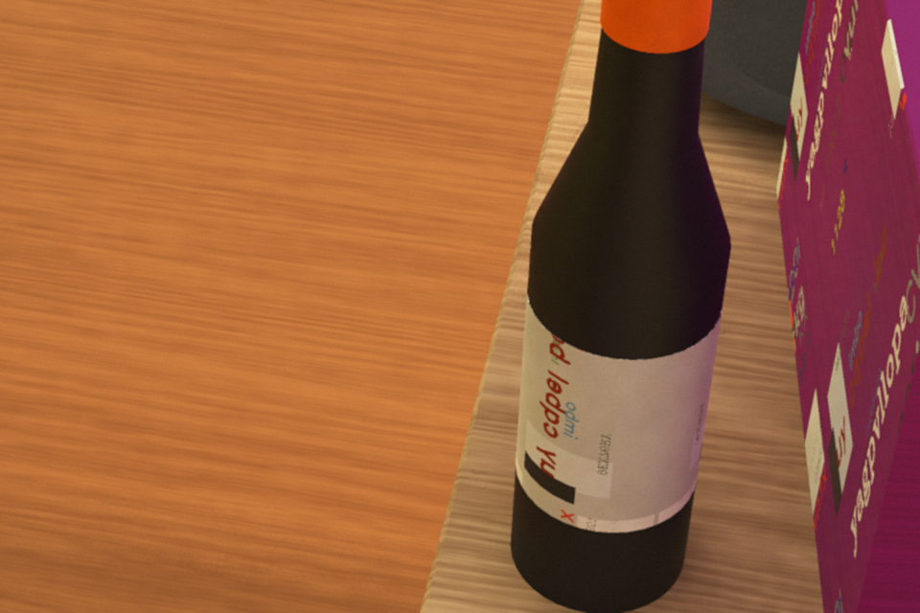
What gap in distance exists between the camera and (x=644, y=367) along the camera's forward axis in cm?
61.6

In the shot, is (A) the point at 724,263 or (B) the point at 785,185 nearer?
(A) the point at 724,263

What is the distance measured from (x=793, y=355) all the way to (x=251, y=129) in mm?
1336

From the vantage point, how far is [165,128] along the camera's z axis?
2.064 meters

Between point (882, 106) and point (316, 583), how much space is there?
1054mm

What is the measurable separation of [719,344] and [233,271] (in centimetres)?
115.3

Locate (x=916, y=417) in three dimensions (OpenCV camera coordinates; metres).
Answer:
(0.127, 0.031, 0.577)

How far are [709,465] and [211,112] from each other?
1.409m

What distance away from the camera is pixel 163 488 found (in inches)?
66.70

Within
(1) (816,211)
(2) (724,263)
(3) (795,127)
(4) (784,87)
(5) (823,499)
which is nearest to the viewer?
(2) (724,263)

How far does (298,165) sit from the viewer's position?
2.026 metres

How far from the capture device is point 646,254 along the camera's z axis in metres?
0.594

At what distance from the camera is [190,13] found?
2.221 meters

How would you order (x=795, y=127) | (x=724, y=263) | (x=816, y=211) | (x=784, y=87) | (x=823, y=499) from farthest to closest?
(x=784, y=87) > (x=795, y=127) > (x=816, y=211) > (x=823, y=499) > (x=724, y=263)

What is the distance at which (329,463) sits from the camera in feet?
5.647

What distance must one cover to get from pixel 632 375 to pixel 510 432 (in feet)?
0.464

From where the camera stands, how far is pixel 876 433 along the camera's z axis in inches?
24.22

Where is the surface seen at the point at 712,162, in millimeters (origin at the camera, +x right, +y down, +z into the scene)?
(107, -61, 879)

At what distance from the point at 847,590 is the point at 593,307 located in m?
0.129

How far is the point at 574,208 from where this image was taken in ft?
1.963

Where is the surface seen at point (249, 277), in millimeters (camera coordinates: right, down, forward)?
(-193, -27, 1897)

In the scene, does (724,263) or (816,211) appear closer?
(724,263)
